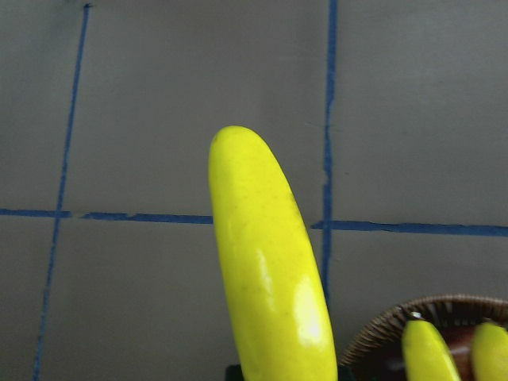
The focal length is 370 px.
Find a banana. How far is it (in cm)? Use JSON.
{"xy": [279, 317], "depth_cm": 12.6}
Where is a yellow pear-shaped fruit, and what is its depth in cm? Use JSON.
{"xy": [427, 357], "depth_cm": 26.5}
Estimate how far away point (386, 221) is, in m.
0.39
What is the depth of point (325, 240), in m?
0.41
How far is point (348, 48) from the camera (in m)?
0.43
